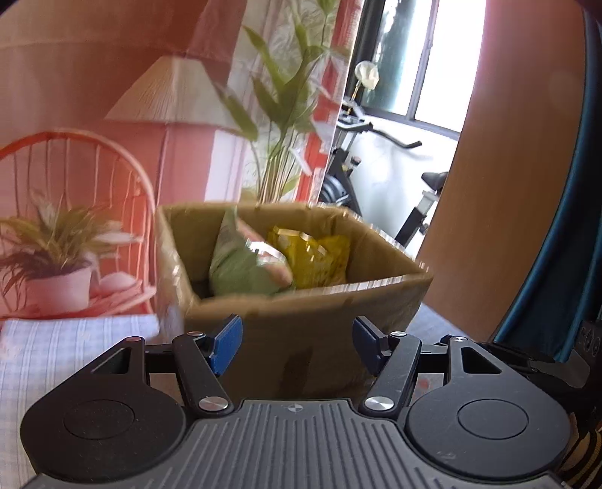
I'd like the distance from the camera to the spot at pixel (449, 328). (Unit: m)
0.595
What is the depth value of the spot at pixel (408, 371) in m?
0.073
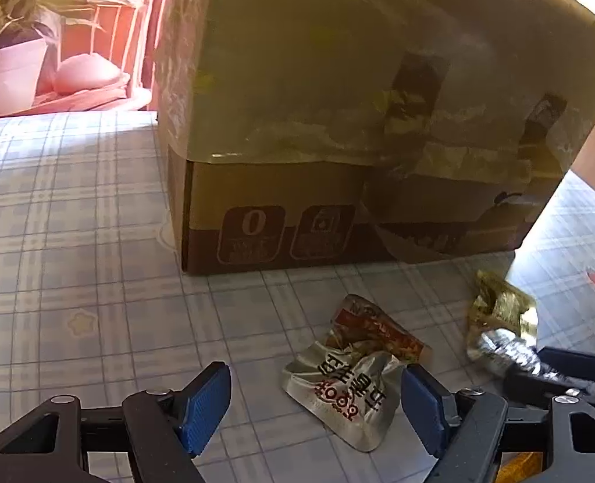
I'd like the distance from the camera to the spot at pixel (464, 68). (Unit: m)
0.207
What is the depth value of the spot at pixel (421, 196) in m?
0.259
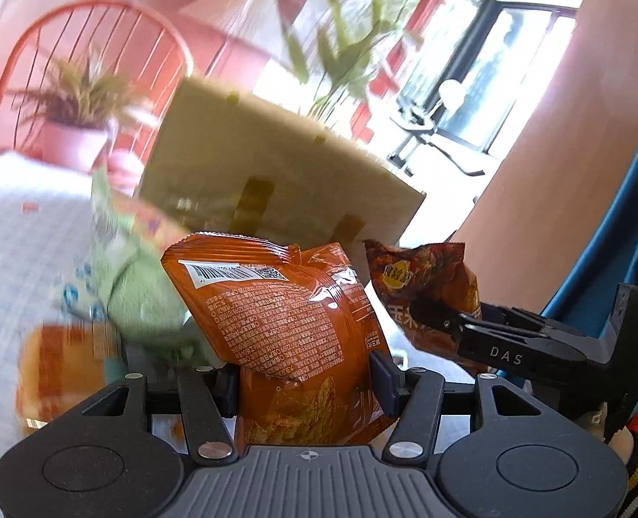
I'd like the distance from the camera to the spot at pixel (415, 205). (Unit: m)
0.369
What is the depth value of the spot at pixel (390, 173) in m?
0.335
